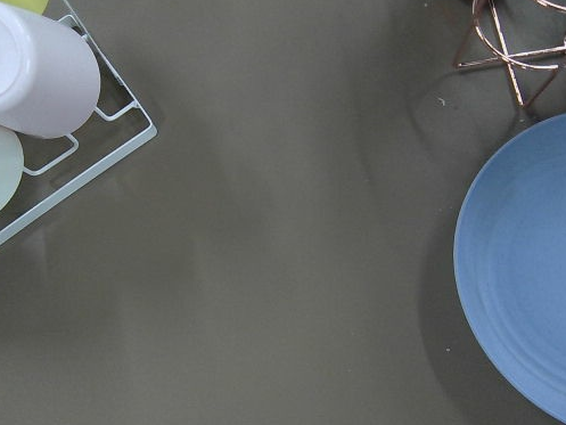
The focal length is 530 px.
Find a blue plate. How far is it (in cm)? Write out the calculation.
Location: (557, 280)
Edge pixels: (539, 122), (539, 407)
Size in the image = 407 - 122 = 285 px
Physical size ≈ 19.5 cm
Distance = focal length · physical size / size in the image = 530 · 19.5 / 285 = 36.3 cm
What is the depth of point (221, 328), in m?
0.389
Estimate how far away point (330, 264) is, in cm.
39.2
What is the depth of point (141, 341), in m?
0.392
